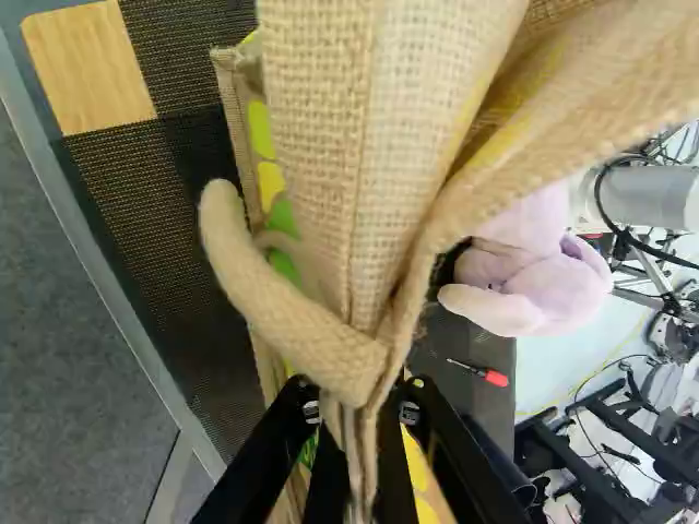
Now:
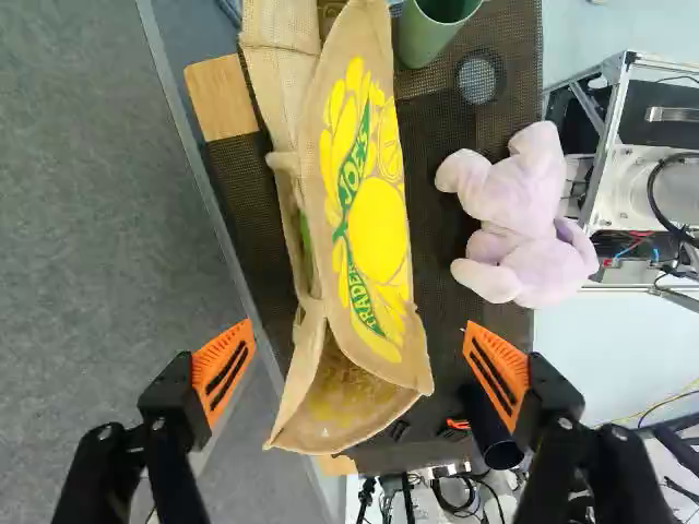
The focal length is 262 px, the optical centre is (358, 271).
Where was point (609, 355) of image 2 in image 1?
[546, 344]
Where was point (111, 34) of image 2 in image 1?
out of view
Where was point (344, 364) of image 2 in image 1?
hidden
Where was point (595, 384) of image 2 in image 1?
[537, 372]
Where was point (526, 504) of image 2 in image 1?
on the gripper
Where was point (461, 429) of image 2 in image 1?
hidden
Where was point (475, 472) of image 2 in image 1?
hidden
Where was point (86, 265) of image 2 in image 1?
out of view
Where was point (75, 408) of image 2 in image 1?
out of view
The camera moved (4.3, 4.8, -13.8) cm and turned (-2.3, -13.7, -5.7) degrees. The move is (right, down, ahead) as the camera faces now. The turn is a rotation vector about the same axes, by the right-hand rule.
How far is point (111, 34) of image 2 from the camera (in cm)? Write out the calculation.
Same point in image 1: out of view, so can't triangulate
Estimated depth: about 33.5 cm
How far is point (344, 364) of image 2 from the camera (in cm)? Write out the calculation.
Same point in image 1: hidden, so can't triangulate
Estimated depth: about 45.1 cm
